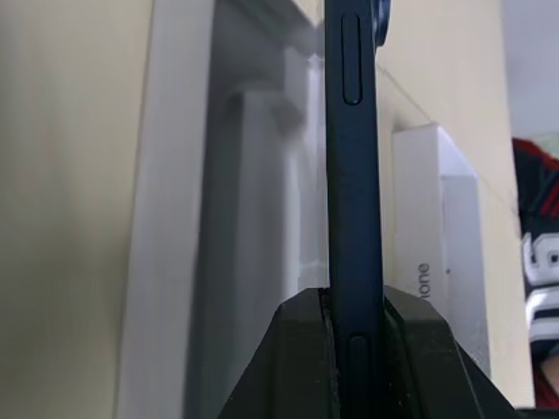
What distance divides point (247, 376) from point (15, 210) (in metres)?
0.068

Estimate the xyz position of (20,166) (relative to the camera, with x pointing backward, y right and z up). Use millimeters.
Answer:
(-114, -54, 9)

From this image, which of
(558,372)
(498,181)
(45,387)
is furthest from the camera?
(558,372)

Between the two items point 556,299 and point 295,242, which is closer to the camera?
point 295,242

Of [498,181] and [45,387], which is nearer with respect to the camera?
[45,387]

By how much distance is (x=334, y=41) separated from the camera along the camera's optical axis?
8.8 centimetres

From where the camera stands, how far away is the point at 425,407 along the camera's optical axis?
6.0 cm

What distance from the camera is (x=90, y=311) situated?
122 millimetres

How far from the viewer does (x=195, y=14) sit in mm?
147

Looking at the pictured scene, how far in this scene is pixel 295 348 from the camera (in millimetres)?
71

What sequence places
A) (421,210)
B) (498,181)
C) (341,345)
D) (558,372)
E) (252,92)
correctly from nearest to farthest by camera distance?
(341,345) < (252,92) < (421,210) < (498,181) < (558,372)

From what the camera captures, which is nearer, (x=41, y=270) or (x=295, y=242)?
(x=41, y=270)

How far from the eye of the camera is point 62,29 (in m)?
0.129

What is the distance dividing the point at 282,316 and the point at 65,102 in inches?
3.12

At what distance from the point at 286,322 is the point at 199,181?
6.3cm

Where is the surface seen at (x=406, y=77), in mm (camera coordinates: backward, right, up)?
(-340, 80, 82)

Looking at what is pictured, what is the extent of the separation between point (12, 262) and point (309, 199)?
11.3 cm

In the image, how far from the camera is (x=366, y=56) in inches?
3.45

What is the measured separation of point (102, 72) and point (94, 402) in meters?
0.080

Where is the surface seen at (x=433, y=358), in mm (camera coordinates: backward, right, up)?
(-68, 20, -20)

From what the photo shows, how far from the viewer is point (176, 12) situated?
0.488ft

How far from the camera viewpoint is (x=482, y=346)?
32.1 centimetres
